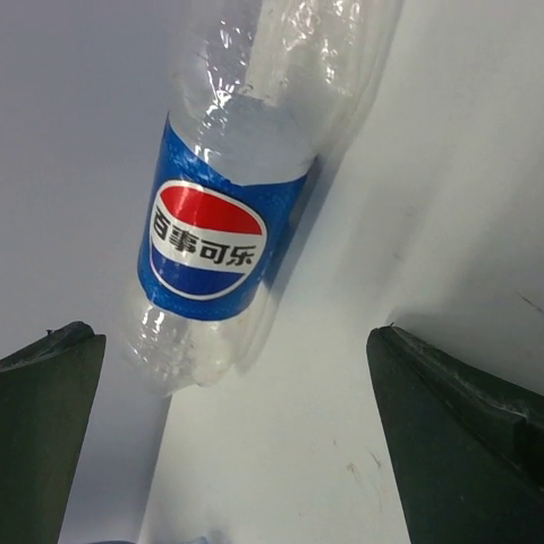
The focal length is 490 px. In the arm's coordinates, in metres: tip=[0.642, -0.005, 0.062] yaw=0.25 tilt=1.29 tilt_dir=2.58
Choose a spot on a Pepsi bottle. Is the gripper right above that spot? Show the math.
Pepsi bottle: pixel (243, 135)
Going straight down, the gripper lands at: (360, 320)
Error right in the picture: about -0.014 m
Error up in the picture: about 0.060 m
Picture right, in the arm's axes = (cos(yaw), sin(yaw)) = (cos(0.25), sin(0.25)) = (0.969, 0.247)
Picture up, in the arm's axes = (-sin(yaw), cos(yaw)) = (-0.247, 0.969)
Move = error right * picture right + error up * picture up = -0.014 * (0.969, 0.247) + 0.060 * (-0.247, 0.969) = (-0.028, 0.055) m
Goal = tip + move = (0.642, -0.005) + (-0.028, 0.055) = (0.614, 0.050) m
Distance to move = sqrt((-0.028)^2 + 0.055^2) = 0.062 m
Lined up (within 0.02 m)? 0.062 >= 0.02, so no
